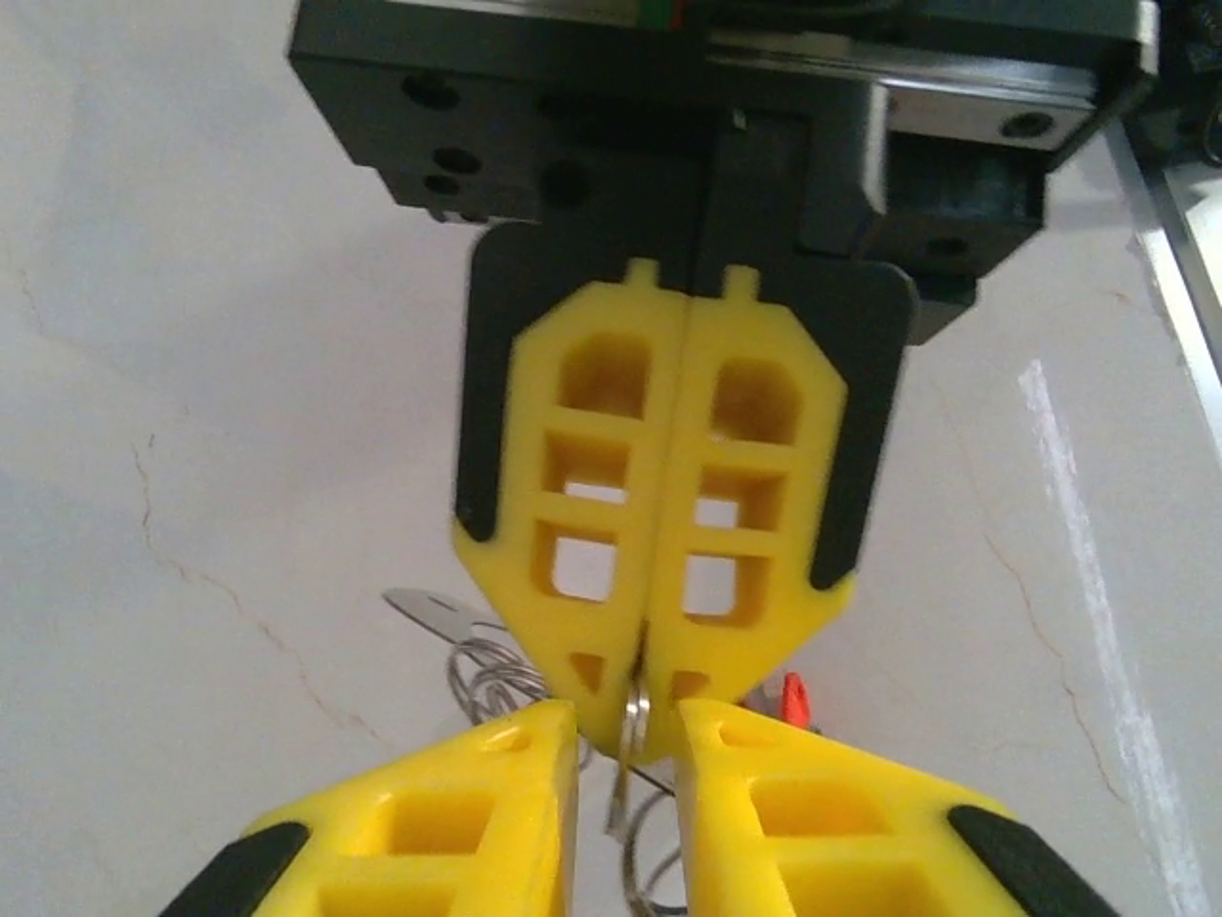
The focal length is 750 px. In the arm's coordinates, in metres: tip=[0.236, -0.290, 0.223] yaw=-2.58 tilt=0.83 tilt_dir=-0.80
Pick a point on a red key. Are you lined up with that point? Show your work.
Red key: at (795, 700)
Where the gripper would land if lowered vertically: (630, 736)
Gap right in the image ≈ 0.017 m
Gap up in the image ≈ 0.013 m
Image right, in the arm's axes = (cos(yaw), sin(yaw)) = (cos(-2.58), sin(-2.58)) = (-0.846, -0.533)
Image up, in the arm's axes = (-sin(yaw), cos(yaw)) = (0.533, -0.846)
Move = gap right × image right + gap up × image up = 0.017 × (-0.846, -0.533) + 0.013 × (0.533, -0.846) = (-0.007, -0.020) m
Target = tip + move = (0.236, -0.290) + (-0.007, -0.020) = (0.229, -0.310) m
Distance to move = √((-0.007)² + (-0.020)²) = 0.021 m
Lined up (within 0.02 m)? 0.021 ≥ 0.02, so no
